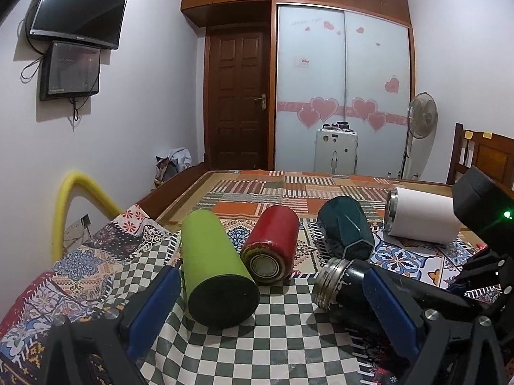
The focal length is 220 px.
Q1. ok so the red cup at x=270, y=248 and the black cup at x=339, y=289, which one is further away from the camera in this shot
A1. That would be the red cup.

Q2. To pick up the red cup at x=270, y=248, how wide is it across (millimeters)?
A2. Roughly 58mm.

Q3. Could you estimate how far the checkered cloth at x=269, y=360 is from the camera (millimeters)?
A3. Looks like 147mm.

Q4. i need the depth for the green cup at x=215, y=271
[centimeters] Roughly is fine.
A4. The green cup at x=215, y=271 sits about 17cm away.

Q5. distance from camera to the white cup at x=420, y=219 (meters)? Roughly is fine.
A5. Around 0.29m.

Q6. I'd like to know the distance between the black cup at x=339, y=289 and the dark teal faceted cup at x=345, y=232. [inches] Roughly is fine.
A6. approx 4in

